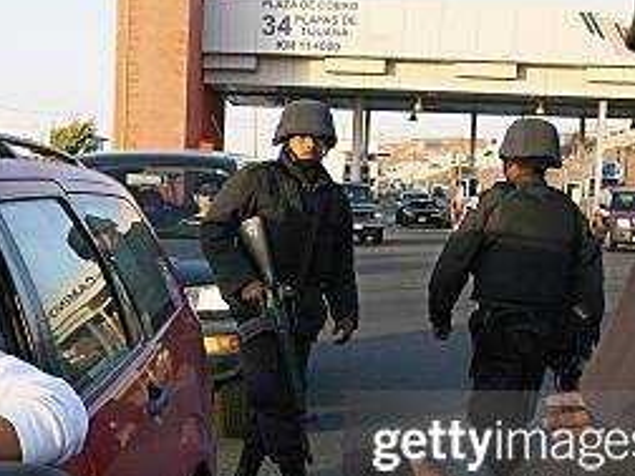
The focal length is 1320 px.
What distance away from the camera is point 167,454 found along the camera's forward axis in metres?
3.66

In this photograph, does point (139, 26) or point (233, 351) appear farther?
point (139, 26)

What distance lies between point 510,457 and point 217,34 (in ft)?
118

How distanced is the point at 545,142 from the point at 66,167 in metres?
2.61

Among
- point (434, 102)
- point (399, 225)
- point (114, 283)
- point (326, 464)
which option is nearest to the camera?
point (114, 283)

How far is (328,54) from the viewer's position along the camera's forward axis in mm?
38649

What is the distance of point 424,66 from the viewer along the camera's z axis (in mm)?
39759

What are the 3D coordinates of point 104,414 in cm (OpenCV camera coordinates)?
(-51, 42, 311)

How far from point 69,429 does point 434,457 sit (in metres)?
1.03

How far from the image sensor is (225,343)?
7.28m

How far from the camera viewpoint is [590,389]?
1.65 meters

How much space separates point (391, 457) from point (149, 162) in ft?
24.9

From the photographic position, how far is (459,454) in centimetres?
183

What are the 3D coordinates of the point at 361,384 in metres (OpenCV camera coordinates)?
(0.33, 1.11, 10.03)

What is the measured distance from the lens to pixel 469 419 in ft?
6.28

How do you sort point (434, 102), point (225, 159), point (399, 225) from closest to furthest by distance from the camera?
point (225, 159) → point (434, 102) → point (399, 225)

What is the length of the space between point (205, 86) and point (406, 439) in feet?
122

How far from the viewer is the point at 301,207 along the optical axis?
19.9 feet

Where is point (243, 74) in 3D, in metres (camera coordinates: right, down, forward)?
(-2.16, -4.72, 38.25)

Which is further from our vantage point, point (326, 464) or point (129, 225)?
point (326, 464)

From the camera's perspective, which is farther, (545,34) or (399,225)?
(399,225)

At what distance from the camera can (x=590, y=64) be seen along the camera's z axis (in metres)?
39.3

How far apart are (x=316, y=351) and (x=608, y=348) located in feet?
33.5
